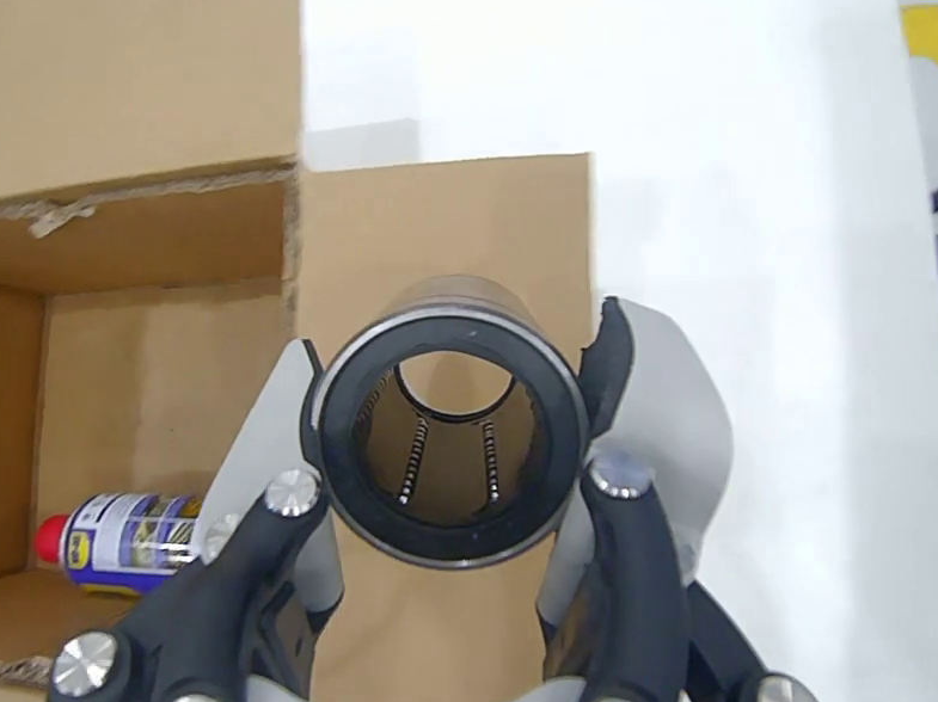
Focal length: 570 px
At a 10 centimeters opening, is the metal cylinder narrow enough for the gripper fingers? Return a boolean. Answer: True
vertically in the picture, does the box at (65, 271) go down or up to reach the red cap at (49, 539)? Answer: Down
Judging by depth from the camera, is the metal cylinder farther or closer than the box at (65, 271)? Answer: Closer
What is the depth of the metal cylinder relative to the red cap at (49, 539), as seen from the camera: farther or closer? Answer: Closer
